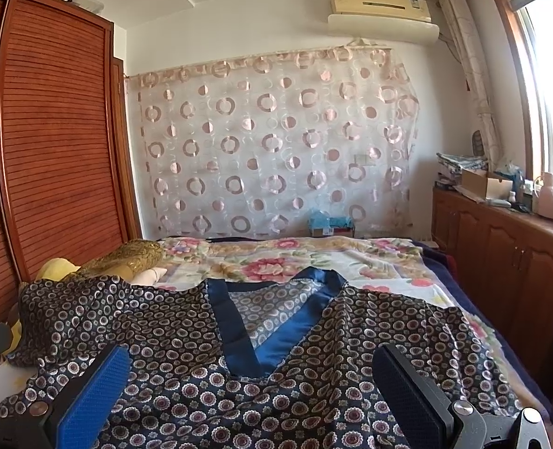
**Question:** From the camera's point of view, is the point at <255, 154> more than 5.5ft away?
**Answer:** Yes.

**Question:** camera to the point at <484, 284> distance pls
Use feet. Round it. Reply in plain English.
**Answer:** Somewhere near 4ft.

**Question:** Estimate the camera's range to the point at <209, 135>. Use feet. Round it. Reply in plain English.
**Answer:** Looks like 7ft.

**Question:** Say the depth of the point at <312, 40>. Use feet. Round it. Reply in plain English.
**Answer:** It's 6ft away.

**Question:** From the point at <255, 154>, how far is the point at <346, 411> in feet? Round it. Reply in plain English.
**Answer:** Best guess: 7ft.

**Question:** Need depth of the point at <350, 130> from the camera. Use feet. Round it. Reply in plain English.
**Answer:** Depth: 7ft.

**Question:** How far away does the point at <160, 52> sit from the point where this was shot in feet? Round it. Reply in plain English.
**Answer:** It's roughly 7ft from the lens.

